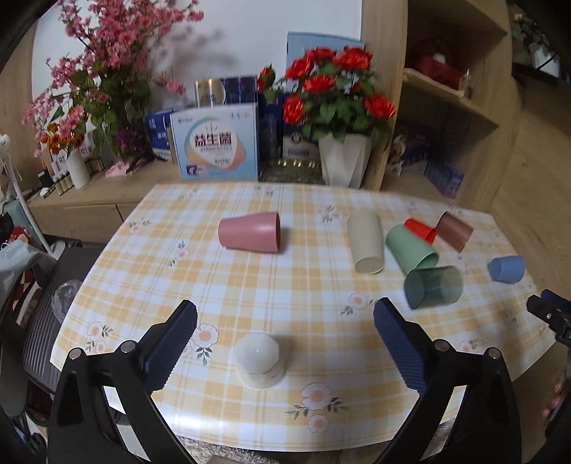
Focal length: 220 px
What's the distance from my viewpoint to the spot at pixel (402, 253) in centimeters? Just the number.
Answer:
36
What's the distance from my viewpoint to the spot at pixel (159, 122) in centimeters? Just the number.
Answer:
72
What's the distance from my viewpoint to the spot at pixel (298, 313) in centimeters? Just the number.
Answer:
31
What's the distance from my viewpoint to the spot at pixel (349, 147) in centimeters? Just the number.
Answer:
52
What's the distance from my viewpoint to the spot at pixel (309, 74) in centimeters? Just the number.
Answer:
39
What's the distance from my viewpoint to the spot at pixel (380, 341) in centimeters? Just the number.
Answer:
27
